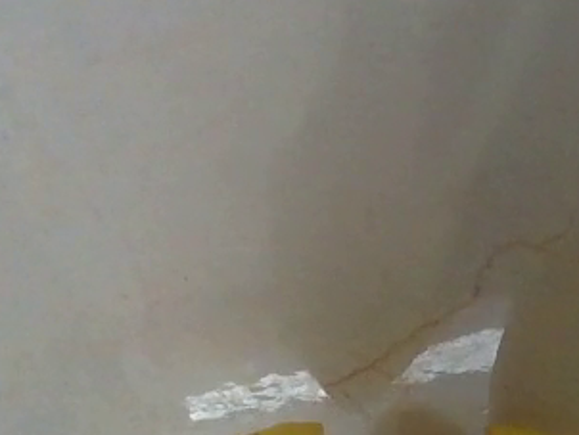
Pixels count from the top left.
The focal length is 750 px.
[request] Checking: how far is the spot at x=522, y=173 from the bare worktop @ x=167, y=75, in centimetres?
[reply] 4.0 cm
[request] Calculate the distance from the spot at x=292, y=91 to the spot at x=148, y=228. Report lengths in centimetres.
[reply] 2.7 cm
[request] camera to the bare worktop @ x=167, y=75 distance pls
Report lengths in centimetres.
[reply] 8.5 cm
